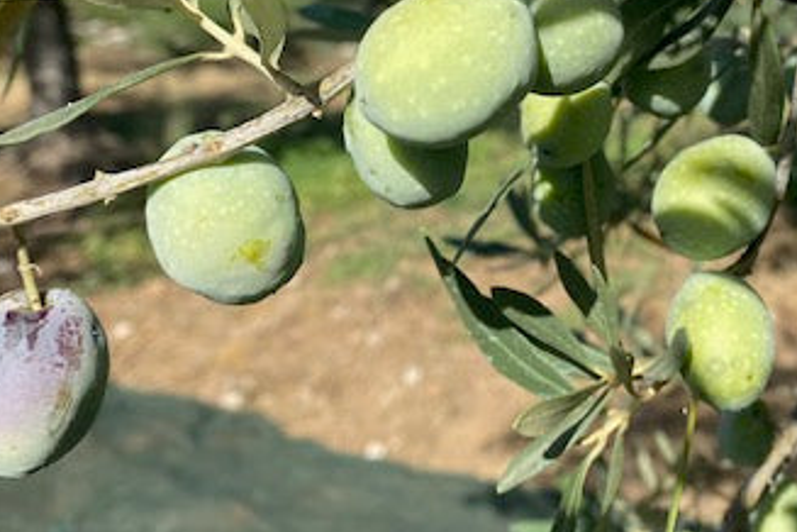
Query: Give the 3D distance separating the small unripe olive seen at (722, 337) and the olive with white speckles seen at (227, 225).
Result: 76 mm
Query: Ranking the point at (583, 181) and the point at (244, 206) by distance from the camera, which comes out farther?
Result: the point at (583, 181)
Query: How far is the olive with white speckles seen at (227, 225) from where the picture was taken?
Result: 231 mm
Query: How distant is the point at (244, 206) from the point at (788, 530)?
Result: 156 mm
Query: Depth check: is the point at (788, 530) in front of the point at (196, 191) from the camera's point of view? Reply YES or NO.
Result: NO
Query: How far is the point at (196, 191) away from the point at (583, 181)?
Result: 70 mm
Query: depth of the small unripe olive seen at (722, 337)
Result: 266 mm
